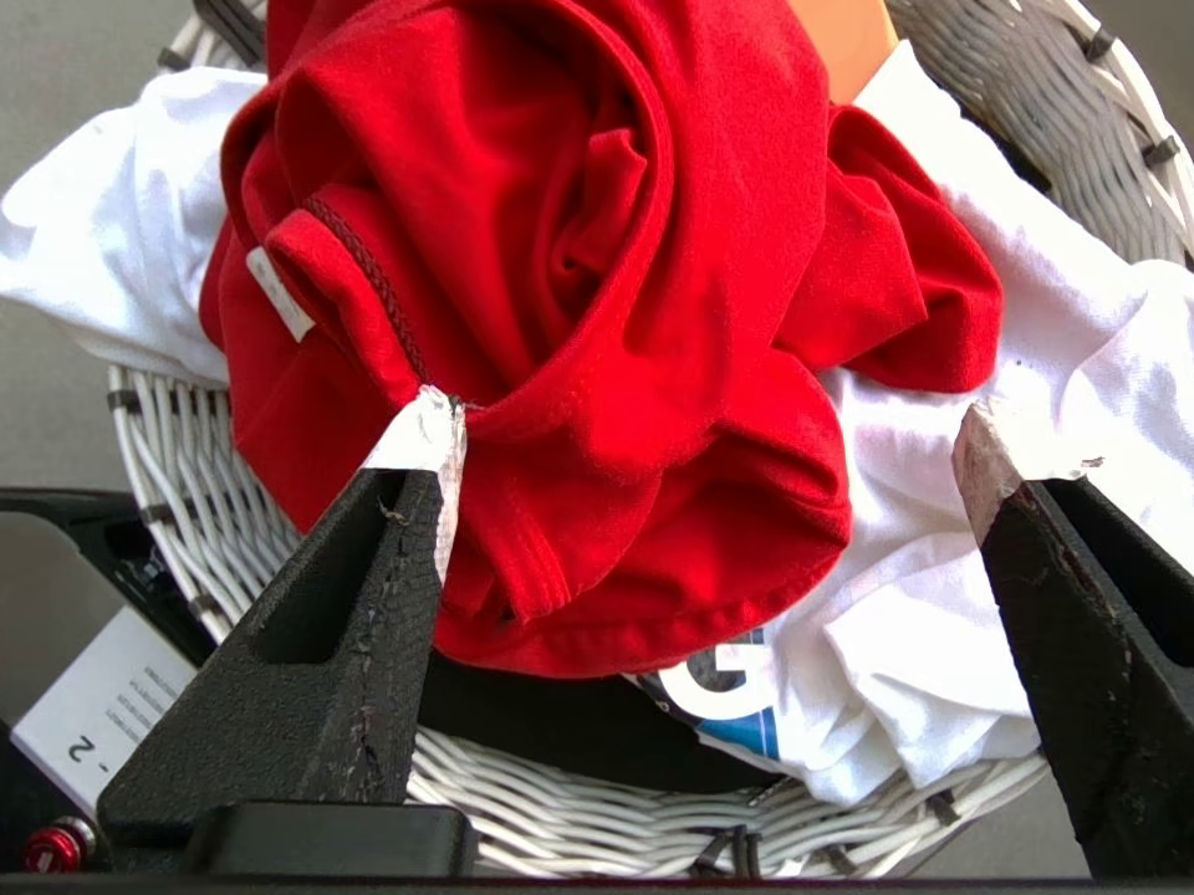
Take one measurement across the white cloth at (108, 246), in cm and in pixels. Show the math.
Physical size ≈ 8.3 cm
Opposite edges: (95, 355), (127, 107)
Size in pixels = √((127 − 95)² + (355 − 107)²) = 250 px
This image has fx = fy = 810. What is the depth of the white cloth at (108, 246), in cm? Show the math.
Depth = focal length × physical size ÷ size in pixels = 810 × 8.3 ÷ 250 = 26.9 cm
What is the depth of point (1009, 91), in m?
0.282
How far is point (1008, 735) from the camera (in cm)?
25.4
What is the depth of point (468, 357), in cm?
17.0
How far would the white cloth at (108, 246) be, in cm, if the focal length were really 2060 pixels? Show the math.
Depth = focal length × physical size ÷ size in pixels = 2060 × 8.3 ÷ 250 = 68.4 cm
